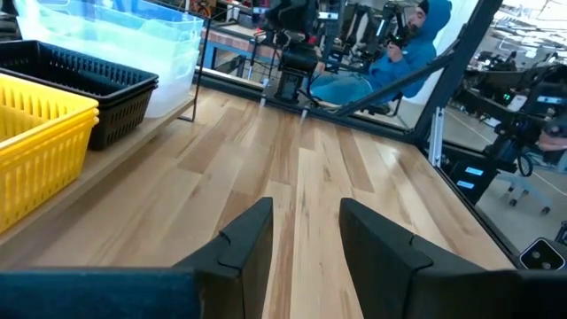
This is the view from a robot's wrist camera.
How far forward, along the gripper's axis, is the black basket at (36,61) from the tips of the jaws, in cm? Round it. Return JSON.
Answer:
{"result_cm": 27}
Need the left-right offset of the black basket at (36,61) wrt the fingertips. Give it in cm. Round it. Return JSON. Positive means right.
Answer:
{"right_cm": -31}
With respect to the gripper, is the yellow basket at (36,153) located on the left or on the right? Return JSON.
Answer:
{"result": "left"}
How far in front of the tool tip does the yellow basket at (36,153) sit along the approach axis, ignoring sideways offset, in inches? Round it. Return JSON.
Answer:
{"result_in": 3}
